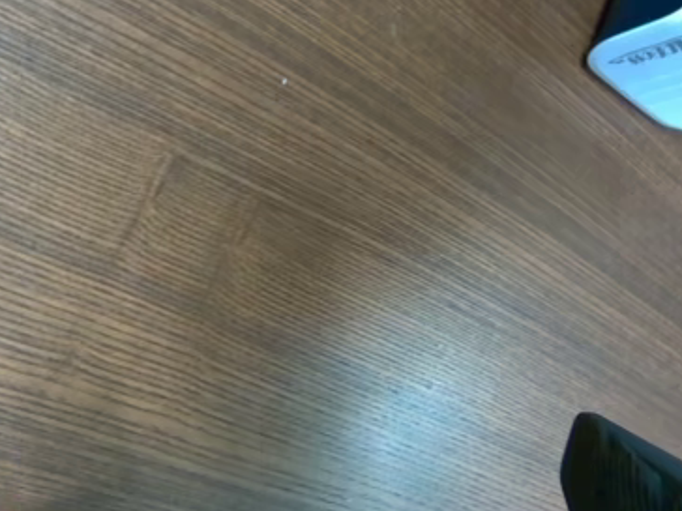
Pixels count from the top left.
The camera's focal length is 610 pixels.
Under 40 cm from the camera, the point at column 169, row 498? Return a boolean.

true

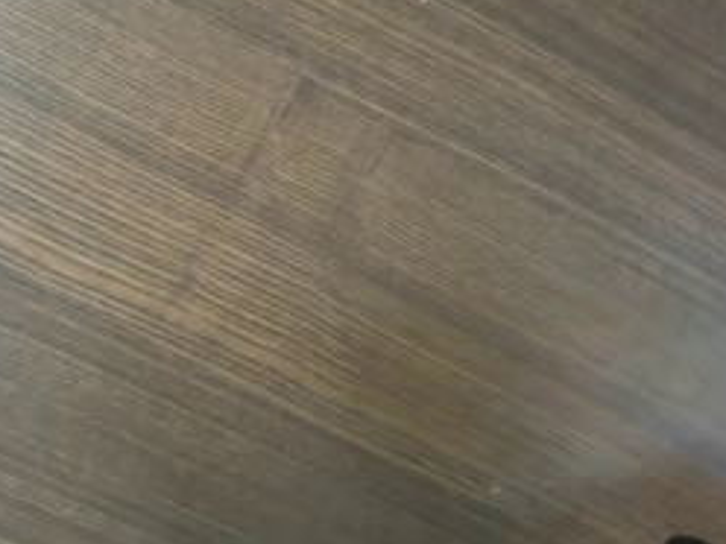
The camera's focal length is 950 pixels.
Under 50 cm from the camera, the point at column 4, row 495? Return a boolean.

true

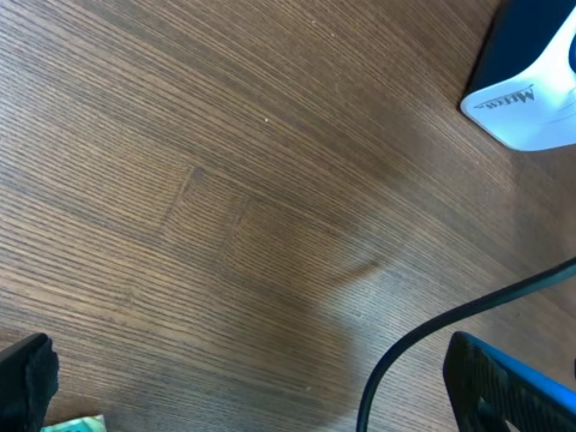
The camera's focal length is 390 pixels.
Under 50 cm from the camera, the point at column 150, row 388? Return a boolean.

true

